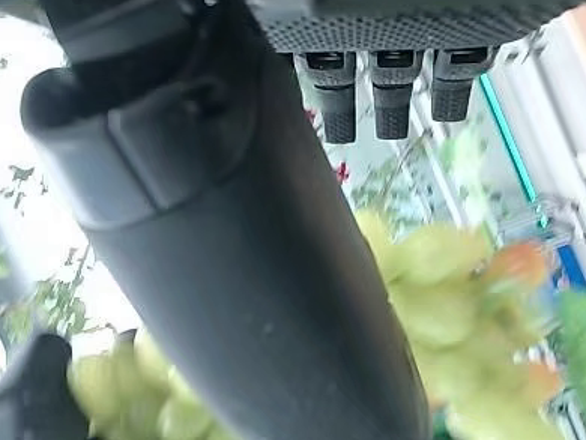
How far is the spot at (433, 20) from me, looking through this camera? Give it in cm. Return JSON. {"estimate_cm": 6.8}
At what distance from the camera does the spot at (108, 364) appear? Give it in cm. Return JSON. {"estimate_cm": 16.8}
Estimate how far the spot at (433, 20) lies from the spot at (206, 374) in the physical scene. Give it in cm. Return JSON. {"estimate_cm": 7.1}
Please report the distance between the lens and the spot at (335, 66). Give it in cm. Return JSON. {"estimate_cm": 13.8}
